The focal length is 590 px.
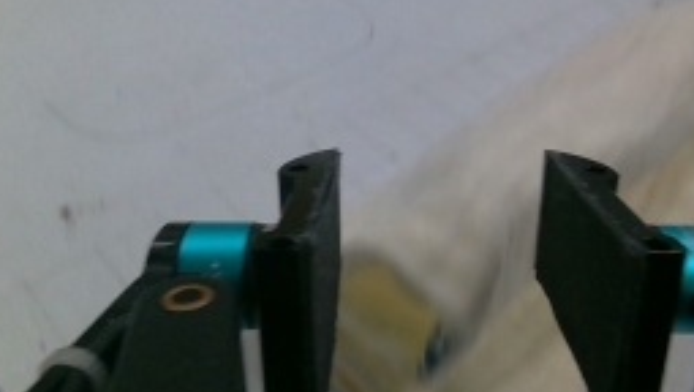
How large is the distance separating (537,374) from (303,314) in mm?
102

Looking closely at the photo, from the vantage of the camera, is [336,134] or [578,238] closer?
[578,238]

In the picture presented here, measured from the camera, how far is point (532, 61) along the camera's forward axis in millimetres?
275

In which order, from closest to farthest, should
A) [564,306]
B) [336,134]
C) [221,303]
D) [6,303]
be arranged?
1. [221,303]
2. [564,306]
3. [6,303]
4. [336,134]

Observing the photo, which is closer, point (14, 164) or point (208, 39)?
point (14, 164)

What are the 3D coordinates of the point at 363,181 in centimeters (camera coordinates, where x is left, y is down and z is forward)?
(-0.6, -0.5, 20.7)

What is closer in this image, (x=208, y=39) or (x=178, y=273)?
(x=178, y=273)

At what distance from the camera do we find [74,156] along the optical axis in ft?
0.652

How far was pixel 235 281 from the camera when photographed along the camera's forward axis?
0.079m

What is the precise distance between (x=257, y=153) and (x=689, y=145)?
171 mm

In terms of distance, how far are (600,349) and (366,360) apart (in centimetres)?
6.8

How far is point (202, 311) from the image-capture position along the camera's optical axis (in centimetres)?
6.8

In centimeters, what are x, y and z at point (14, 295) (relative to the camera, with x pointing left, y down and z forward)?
(8.7, 2.6, 16.2)

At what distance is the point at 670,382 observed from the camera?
166mm

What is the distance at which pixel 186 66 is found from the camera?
239 mm

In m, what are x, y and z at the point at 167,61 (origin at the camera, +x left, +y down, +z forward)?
(0.072, -0.054, 0.240)

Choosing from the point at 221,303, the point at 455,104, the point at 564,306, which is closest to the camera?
the point at 221,303

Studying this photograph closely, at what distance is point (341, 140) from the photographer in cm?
22.0

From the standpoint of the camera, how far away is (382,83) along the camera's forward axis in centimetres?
24.8

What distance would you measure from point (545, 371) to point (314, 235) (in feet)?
0.350

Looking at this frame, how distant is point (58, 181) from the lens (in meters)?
0.191

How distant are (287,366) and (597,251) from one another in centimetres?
4.4
